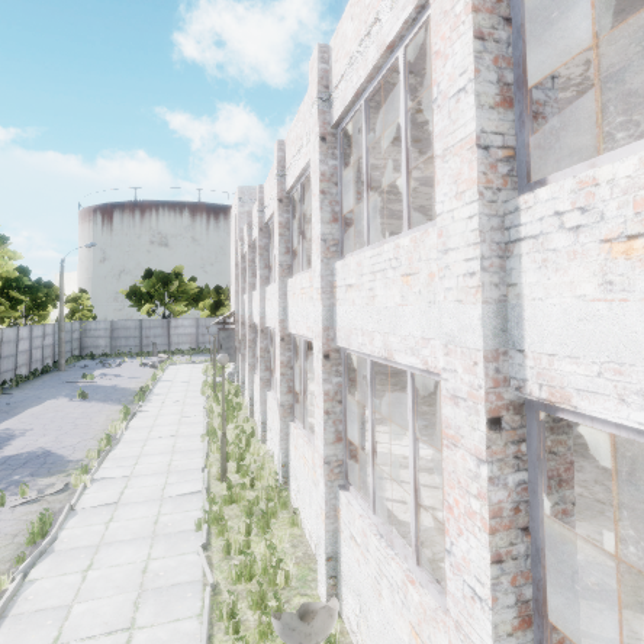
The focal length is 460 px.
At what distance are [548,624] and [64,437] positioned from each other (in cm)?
1923

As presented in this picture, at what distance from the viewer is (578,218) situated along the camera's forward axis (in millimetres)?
2405

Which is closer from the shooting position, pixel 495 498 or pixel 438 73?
pixel 495 498

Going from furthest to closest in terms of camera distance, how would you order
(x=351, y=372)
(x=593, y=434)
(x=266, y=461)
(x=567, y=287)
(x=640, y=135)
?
1. (x=266, y=461)
2. (x=593, y=434)
3. (x=640, y=135)
4. (x=351, y=372)
5. (x=567, y=287)

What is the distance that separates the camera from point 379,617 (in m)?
5.79

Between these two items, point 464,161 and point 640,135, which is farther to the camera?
point 640,135

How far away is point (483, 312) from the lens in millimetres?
3019

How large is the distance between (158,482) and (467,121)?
13.1 m

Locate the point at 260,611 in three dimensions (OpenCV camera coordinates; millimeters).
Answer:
(-909, 4448, 7712)

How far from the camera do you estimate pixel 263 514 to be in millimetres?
10170

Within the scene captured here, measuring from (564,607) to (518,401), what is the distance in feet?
4.76

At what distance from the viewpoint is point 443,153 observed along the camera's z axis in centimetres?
341

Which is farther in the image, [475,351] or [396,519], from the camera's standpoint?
[396,519]

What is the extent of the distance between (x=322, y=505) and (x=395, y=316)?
13.2 feet

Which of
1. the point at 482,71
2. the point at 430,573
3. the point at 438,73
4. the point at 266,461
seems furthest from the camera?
the point at 266,461

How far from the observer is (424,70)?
5.99 meters

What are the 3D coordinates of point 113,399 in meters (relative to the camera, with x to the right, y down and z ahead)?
(-10.91, 3.97, 26.01)

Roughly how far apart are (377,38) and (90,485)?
13.1m

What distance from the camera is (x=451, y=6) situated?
3.19m

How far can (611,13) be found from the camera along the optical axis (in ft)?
15.3

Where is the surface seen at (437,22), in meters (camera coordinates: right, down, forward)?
(0.91, -2.36, 3.41)

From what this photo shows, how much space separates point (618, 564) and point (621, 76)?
672 cm

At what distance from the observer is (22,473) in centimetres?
1473
